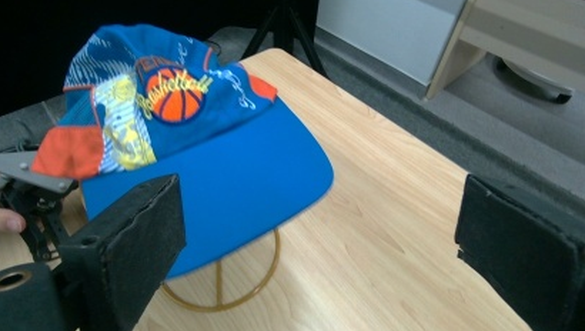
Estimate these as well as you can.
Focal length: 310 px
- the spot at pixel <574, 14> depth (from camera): 40 inches.
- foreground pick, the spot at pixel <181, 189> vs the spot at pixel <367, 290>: The spot at pixel <181, 189>.
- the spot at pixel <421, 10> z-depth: 52 inches.
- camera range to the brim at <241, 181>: 6 inches.
